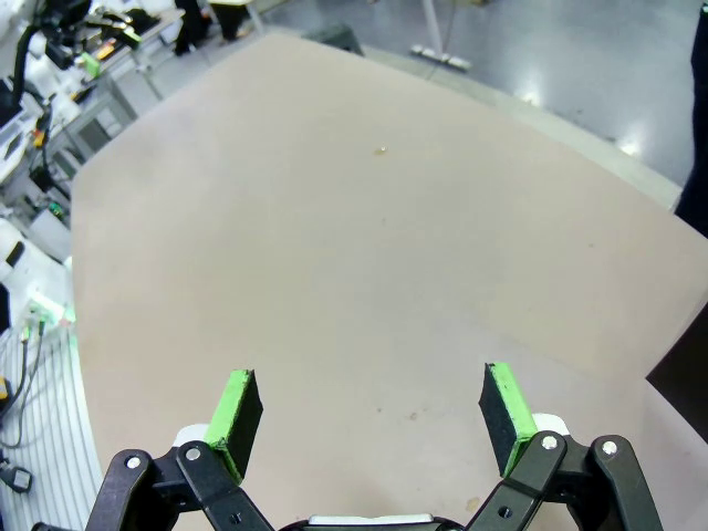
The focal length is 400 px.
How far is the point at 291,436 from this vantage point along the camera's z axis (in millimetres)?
302

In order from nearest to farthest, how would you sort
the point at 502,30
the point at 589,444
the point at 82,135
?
1. the point at 589,444
2. the point at 82,135
3. the point at 502,30

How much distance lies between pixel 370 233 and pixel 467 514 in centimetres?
26.5

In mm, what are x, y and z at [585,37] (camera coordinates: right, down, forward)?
(1609, -1649, 2114)

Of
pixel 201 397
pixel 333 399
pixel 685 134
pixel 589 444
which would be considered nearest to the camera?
pixel 589 444

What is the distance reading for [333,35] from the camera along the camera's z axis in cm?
187.1

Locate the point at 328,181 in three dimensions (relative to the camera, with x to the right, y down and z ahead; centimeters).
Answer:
(-2.9, -10.7, 45.7)

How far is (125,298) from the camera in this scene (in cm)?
46.0

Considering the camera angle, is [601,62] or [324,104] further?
[601,62]

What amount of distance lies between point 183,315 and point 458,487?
0.321 m

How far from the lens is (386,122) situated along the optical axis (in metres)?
0.489

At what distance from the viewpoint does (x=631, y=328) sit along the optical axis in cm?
26.2

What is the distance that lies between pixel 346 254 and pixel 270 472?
0.210 m

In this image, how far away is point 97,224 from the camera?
23.38 inches

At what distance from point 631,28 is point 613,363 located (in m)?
3.247

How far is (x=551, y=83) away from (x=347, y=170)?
205.7 cm

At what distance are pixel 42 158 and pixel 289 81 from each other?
71.21 inches

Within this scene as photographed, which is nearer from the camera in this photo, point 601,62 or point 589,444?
point 589,444

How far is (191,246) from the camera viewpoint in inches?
18.49

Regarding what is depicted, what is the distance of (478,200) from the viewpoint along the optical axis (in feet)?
1.235

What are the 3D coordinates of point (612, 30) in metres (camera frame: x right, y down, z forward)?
(1.887, -1.784, 2.106)

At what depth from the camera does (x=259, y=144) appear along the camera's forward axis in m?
0.553

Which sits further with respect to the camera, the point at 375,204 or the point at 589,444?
the point at 375,204
